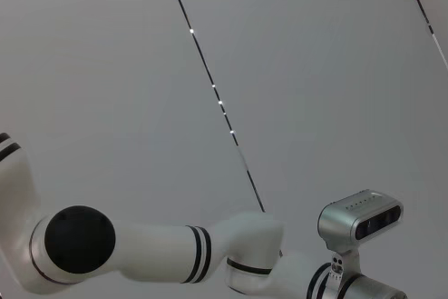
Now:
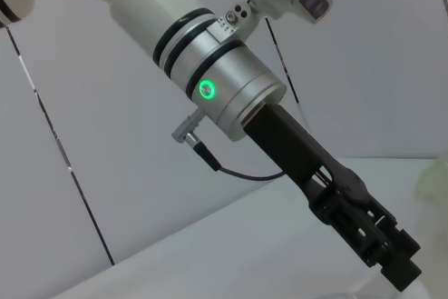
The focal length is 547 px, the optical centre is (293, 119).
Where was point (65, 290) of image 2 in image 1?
out of view
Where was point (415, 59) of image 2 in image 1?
out of view
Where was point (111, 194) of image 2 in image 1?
hidden
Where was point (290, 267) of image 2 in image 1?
out of view
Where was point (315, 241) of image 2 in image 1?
out of view
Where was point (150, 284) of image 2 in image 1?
out of view
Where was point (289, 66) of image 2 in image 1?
out of view
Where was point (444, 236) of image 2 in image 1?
out of view
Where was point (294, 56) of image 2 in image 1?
out of view
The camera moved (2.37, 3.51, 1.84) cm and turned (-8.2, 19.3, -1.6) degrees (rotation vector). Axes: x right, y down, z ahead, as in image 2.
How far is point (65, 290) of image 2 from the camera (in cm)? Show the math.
Match in image 1: out of view, so can't triangulate
Depth by eye ≈ 87.4 cm
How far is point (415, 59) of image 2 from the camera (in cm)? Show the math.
Match in image 1: out of view, so can't triangulate
Depth by eye ≈ 76.1 cm
